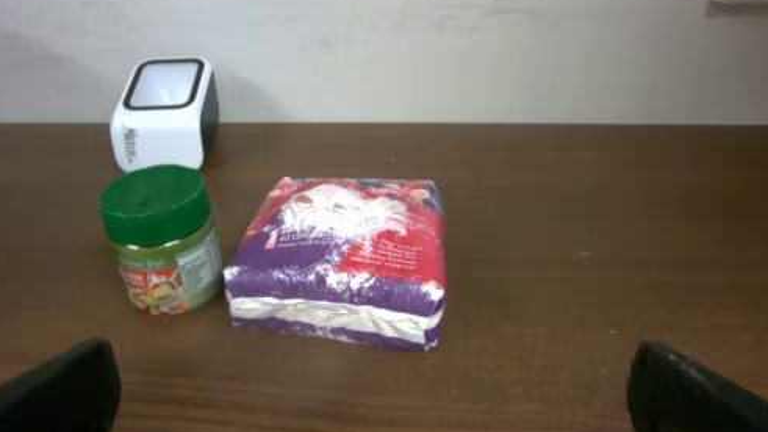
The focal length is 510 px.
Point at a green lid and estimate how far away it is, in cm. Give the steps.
Pixel: (155, 201)
Edge pixels: (104, 218), (207, 193)
Span in the image = √((207 - 104)² + (218 - 193)²) = 106 px
Real span ≈ 6.2 cm
Depth = focal length · real span / span in the image = 510 · 6.2 / 106 = 29.8 cm
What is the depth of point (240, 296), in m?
0.311
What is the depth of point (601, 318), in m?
0.334
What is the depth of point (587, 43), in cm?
56.9
